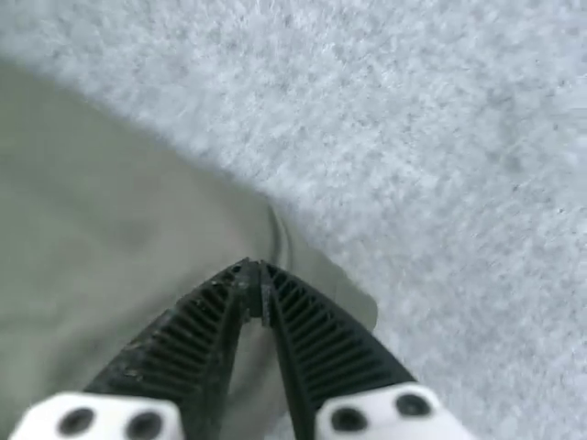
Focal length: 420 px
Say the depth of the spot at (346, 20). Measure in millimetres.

176 millimetres

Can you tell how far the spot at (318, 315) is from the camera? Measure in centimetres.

10.5 centimetres

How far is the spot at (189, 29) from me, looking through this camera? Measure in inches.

6.6 inches

